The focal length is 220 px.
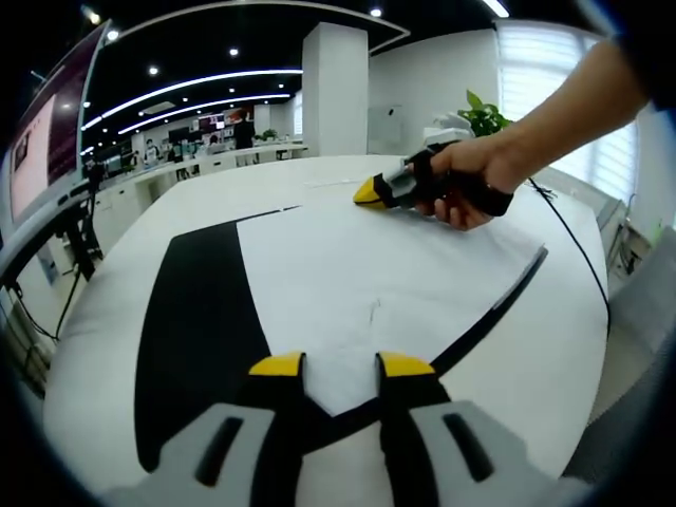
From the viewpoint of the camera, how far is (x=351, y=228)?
0.265 meters

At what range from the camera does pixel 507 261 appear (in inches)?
7.52

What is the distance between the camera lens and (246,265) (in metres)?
0.207

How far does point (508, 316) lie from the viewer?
0.141m

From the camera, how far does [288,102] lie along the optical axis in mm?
5747

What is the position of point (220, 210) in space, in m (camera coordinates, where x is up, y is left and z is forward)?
(0.077, 0.221, 0.362)

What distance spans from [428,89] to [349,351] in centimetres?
341.8

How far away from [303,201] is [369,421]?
0.351 m

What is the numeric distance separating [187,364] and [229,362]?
0.107 ft

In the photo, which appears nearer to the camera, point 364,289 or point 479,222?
point 364,289

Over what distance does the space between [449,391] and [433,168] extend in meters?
0.231

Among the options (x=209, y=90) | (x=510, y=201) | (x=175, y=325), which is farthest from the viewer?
(x=209, y=90)

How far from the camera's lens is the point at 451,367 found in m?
0.111

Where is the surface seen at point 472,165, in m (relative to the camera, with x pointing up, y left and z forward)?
(0.096, -0.145, 0.199)

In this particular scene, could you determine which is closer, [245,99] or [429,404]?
[429,404]

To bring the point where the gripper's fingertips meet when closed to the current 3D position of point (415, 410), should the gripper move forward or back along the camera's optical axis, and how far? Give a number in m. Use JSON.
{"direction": "back", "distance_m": 0.056}

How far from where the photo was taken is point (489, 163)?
0.183 m

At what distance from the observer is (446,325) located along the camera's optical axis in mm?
133

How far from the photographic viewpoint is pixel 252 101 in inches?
206.30

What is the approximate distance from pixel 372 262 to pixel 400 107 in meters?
3.410

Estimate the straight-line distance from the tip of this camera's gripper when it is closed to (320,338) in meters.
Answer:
0.024

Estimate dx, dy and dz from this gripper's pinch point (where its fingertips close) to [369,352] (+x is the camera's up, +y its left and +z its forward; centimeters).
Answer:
(-0.1, -1.4, 0.7)

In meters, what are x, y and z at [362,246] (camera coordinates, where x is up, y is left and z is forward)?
(0.006, -0.023, 0.228)

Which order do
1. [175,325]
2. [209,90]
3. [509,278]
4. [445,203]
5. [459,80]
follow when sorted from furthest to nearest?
[209,90] > [459,80] > [445,203] > [509,278] > [175,325]

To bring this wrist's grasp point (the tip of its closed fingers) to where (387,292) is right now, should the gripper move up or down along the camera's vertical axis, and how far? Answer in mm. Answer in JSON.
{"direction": "up", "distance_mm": 28}

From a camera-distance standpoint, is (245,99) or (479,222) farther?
(245,99)

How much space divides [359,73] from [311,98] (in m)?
0.761
